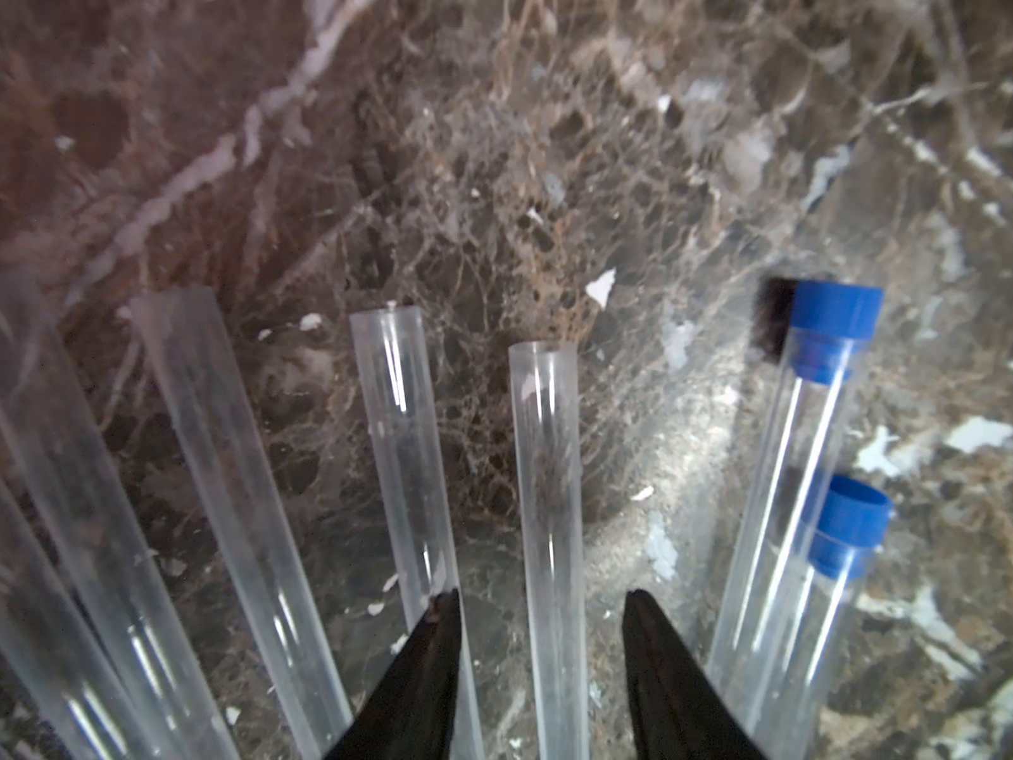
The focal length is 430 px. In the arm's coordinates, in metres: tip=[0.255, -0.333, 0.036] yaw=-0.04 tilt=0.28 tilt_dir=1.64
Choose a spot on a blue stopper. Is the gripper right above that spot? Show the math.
Blue stopper: at (856, 513)
Going straight down, the gripper lands at: (540, 555)
Error right in the image: about 0.071 m
Error up in the image: about 0.021 m
Image right, in the arm's axes = (cos(yaw), sin(yaw)) = (cos(-0.04), sin(-0.04)) = (0.999, -0.040)
Image up, in the arm's axes = (-sin(yaw), cos(yaw)) = (0.040, 0.999)
Move = error right * image right + error up * image up = 0.071 * (0.999, -0.040) + 0.021 * (0.040, 0.999) = (0.072, 0.018) m
New position = tip + move = (0.255, -0.333) + (0.072, 0.018) = (0.327, -0.315) m
Distance to move = sqrt(0.072^2 + 0.018^2) = 0.074 m
Lined up (within 0.02 m)? 0.074 >= 0.02, so no
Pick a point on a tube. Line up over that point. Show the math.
Tube: at (540, 362)
Going straight down, the gripper lands at: (540, 555)
Error right in the image: about 0.000 m
Error up in the image: about 0.050 m
Image right, in the arm's axes = (cos(yaw), sin(yaw)) = (cos(-0.04), sin(-0.04)) = (0.999, -0.040)
Image up, in the arm's axes = (-sin(yaw), cos(yaw)) = (0.040, 0.999)
Move = error right * image right + error up * image up = 0.000 * (0.999, -0.040) + 0.050 * (0.040, 0.999) = (0.002, 0.050) m
New position = tip + move = (0.255, -0.333) + (0.002, 0.050) = (0.257, -0.283) m
Distance to move = sqrt(0.002^2 + 0.050^2) = 0.050 m
Lined up before the move (within 0.02 m)? 0.050 >= 0.02, so no
